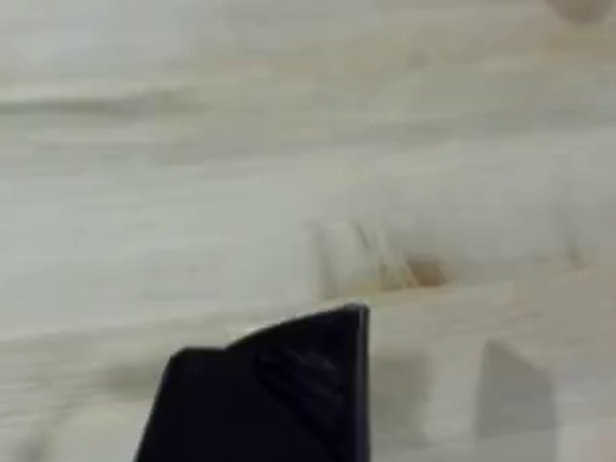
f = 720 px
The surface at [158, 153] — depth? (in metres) Estimated at 0.444 m.
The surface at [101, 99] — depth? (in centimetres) The depth is 45.1 cm.
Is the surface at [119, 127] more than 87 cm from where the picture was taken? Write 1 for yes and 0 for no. 0
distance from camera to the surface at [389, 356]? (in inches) Looks like 16.5 in.
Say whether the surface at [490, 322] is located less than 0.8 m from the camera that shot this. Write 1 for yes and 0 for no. 1
